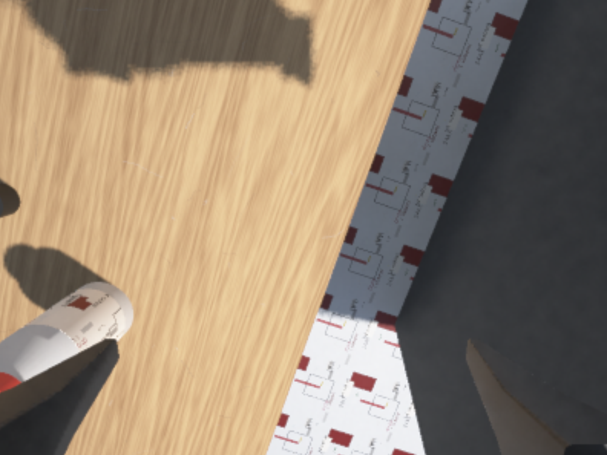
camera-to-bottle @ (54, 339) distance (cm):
29.7
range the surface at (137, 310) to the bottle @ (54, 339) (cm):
8.8
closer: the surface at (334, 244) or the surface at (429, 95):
surface at (334, 244)
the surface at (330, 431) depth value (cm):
123.6
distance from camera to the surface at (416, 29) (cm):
31.5
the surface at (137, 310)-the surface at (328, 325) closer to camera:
surface at (137, 310)
